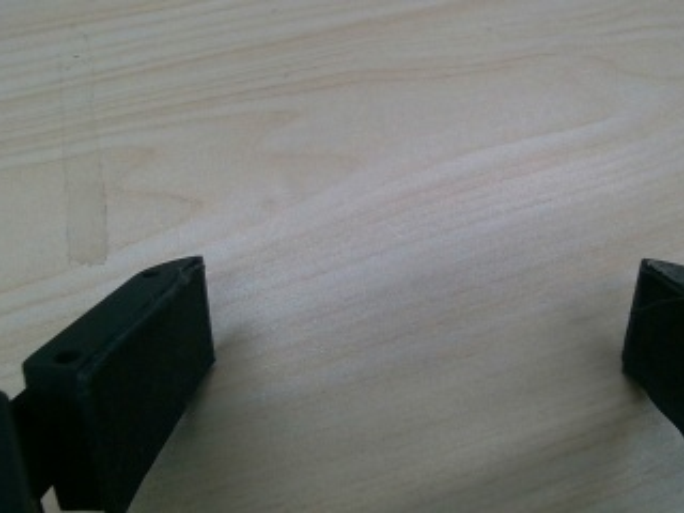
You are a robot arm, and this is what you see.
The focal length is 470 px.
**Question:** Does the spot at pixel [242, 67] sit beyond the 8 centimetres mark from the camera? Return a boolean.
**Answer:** True

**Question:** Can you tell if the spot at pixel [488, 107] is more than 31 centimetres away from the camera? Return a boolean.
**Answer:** False

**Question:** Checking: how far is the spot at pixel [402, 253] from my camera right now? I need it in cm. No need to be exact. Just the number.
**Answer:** 11

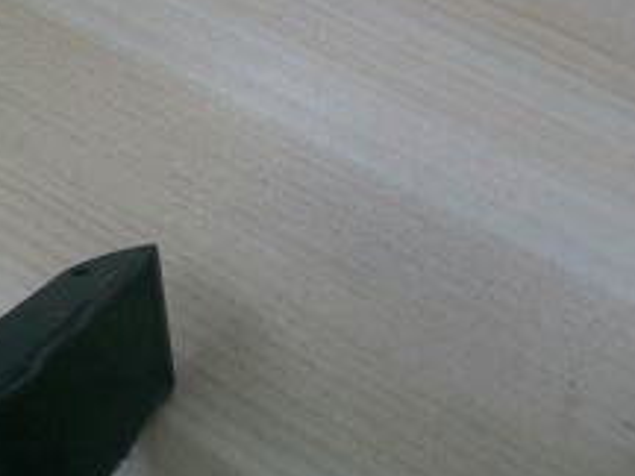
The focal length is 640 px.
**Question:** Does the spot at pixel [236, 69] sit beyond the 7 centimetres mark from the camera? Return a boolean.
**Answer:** True

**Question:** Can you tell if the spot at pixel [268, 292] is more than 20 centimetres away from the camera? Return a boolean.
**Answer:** False

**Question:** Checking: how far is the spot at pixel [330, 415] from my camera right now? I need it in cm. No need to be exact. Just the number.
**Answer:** 10

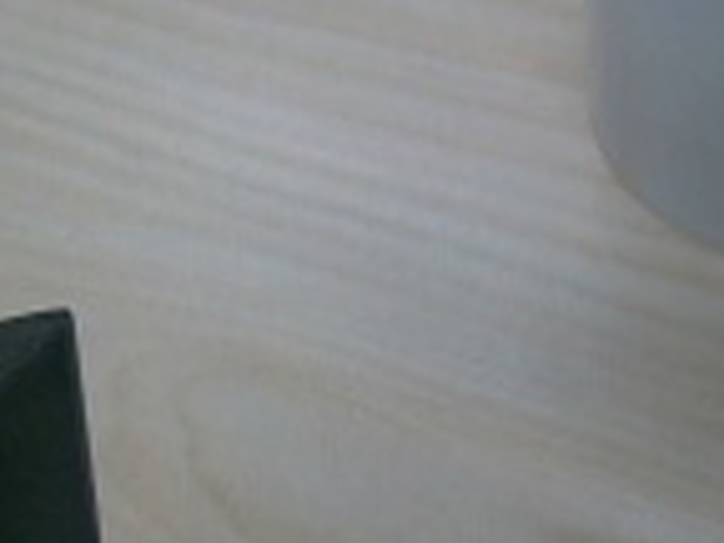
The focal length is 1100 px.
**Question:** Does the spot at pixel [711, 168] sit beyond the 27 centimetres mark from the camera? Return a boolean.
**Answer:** False

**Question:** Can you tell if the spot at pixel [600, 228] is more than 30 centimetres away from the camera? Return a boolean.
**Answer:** False

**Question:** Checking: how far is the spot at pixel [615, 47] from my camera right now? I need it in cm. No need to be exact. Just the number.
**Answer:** 17

